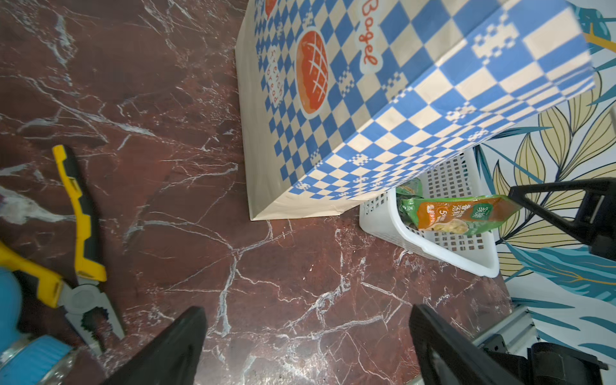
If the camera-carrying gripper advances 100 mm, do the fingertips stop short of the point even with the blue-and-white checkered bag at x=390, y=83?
no
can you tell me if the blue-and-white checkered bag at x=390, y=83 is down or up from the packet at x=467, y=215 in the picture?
up
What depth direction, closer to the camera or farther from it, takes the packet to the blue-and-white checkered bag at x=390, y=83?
closer
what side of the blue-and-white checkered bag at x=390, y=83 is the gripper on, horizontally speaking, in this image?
left
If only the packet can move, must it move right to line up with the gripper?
no
